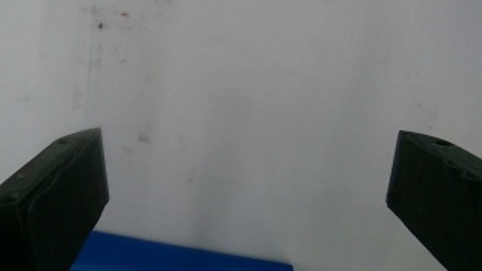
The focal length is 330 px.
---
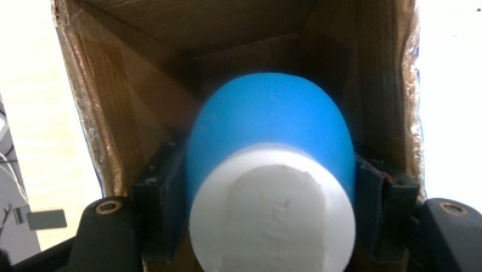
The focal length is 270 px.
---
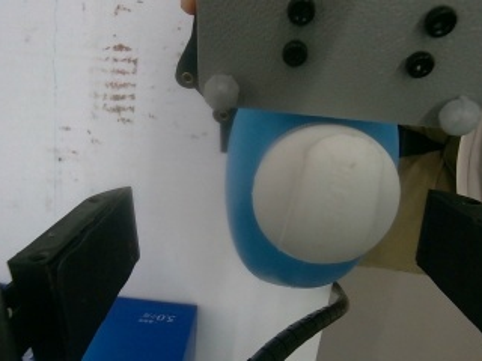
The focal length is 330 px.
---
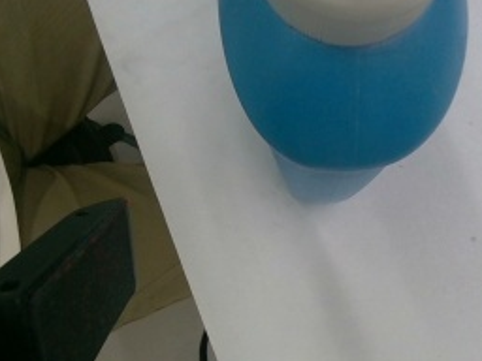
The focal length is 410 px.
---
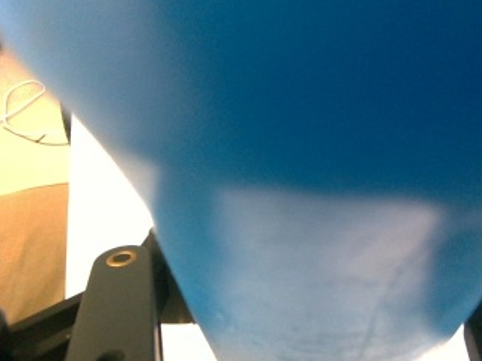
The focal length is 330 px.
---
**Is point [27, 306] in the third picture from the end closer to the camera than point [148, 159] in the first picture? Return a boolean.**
True

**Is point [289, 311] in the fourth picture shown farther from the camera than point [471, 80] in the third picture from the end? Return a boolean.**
True

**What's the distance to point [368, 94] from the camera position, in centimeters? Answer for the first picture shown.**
Approx. 21.3 centimeters.

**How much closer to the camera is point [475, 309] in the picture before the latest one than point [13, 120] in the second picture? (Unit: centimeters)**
6.0 centimeters.

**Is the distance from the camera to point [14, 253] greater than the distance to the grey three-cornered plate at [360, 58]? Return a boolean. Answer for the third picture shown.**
True

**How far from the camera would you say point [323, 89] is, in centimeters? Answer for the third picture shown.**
Approx. 9.3 centimeters.

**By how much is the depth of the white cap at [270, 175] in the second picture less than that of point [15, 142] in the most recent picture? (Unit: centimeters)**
122.9 centimeters.

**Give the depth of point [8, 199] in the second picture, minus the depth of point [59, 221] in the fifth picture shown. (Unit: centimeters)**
65.6 centimeters.

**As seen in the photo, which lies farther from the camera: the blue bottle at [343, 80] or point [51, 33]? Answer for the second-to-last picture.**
Point [51, 33].

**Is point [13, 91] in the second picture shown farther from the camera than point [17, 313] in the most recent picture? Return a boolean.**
False

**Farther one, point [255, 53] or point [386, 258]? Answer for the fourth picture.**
Point [386, 258].

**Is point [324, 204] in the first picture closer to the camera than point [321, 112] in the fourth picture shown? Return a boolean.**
False

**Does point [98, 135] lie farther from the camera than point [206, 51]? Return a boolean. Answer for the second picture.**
False

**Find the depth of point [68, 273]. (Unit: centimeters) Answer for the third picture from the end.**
Approx. 6.4 centimeters.

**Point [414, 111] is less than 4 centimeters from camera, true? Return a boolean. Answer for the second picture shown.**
False

